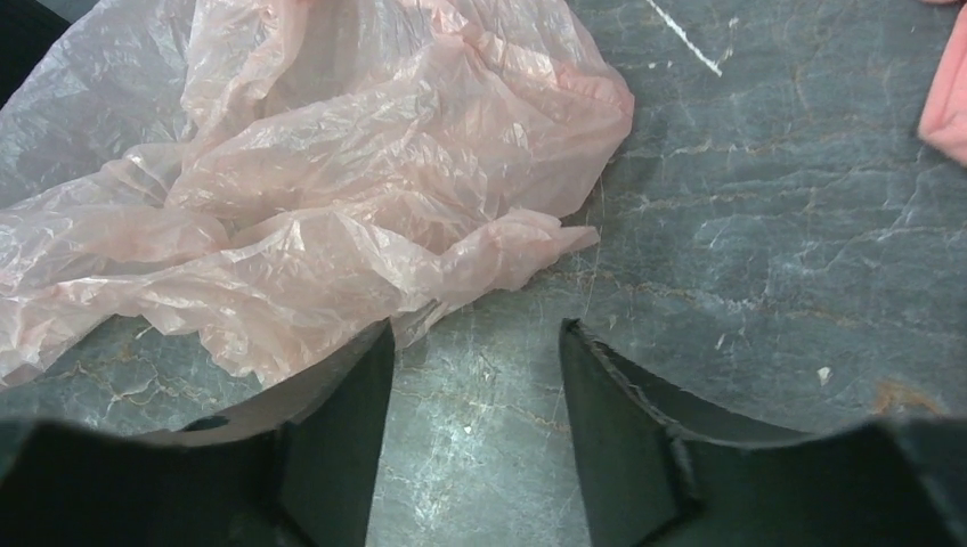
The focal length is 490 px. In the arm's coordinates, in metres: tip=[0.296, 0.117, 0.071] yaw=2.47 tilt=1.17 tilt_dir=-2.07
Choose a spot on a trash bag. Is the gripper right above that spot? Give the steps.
Trash bag: pixel (360, 143)
Spot straight below the gripper: (532, 349)
Offset right in the image ~ -0.044 m
Offset up in the image ~ 0.071 m
Image right, in the arm's axes = (cos(yaw), sin(yaw)) = (cos(2.47), sin(2.47)) = (-0.783, 0.622)
Image up, in the arm's axes = (-sin(yaw), cos(yaw)) = (-0.622, -0.783)
Move = offset right * image right + offset up * image up = -0.044 * (-0.783, 0.622) + 0.071 * (-0.622, -0.783) = (-0.010, -0.083) m
Goal = tip + move = (0.296, 0.117) + (-0.010, -0.083) = (0.286, 0.034) m
Length of the move = sqrt((-0.010)**2 + (-0.083)**2) = 0.084 m
Lined up (within 0.02 m)? 0.084 >= 0.02, so no
